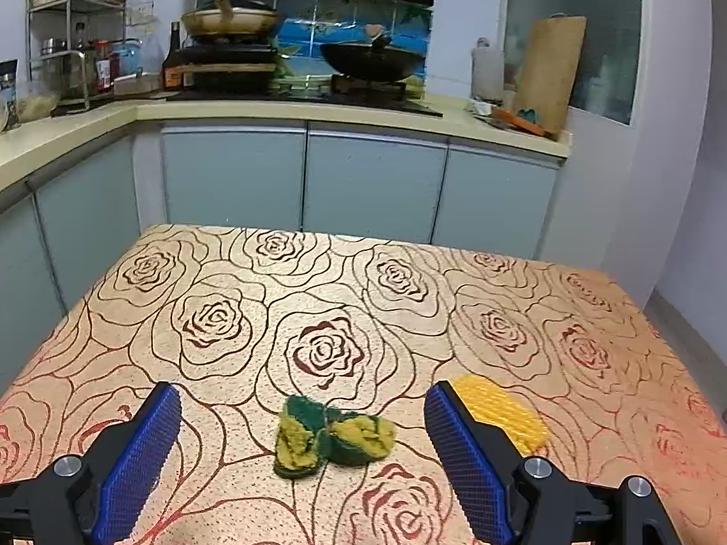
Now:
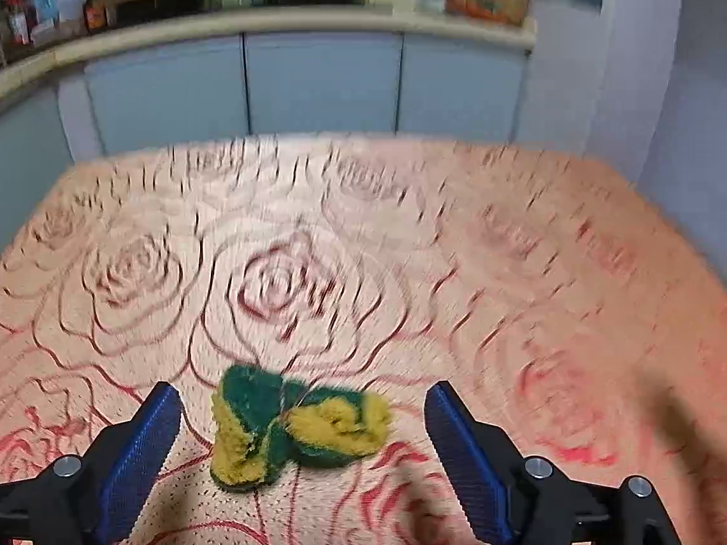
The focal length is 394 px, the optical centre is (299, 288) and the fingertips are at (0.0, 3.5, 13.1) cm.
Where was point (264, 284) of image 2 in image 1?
[313, 348]
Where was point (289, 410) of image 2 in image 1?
[332, 423]
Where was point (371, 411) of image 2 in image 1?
[382, 428]
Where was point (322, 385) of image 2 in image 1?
[352, 413]
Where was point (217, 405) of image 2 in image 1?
[283, 418]
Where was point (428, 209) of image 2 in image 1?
[443, 306]
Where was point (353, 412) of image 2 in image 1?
[373, 426]
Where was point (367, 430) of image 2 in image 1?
[380, 439]
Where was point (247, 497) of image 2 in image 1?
[286, 483]
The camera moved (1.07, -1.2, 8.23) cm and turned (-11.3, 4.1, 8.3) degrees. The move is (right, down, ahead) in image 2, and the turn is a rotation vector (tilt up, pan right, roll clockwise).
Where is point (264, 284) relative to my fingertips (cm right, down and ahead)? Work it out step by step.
In image 1: (313, 348)
Lens distortion: small
Without the rotation = (313, 348) rotated by (11.3, -4.1, -8.3) degrees = (288, 269)
Shift in x = 288 - 264 = 24 px
Pixels from centre = 288 - 299 = -11 px
Depth = (focal length * move right - pixels from centre * move ahead) / shift = (394 * 1.07 - (-11) * 8.23) / 24 = (421.58 - (-90.53)) / 24 = 512.11 / 24 = 21.3 cm
Right of the camera = (x - centre x) * depth / focal length = (264 - 299) * 21.3 / 394 = -1.9 cm
Down from the camera = (y - centre y) * depth / focal length = (284 - 288) * 21.3 / 394 = -0.2 cm
Offset = (right, down, depth) - fingertips = (-1.9, -0.2, 21.3) - (0.0, 3.5, 13.1) = (-1.9, -3.7, 8.2) cm
Would closing now pinch that exact spot? no
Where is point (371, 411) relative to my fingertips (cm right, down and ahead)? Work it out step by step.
In image 1: (382, 428)
Lens distortion: too large to triangulate
Depth by eye: about 14.2 cm
Right of the camera: about 2.7 cm
Down from the camera: about 4.6 cm
Offset = (right, down, depth) - fingertips = (2.7, 4.6, 14.2) - (0.0, 3.5, 13.1) = (2.7, 1.1, 1.1) cm
Would closing now pinch that exact spot? maybe
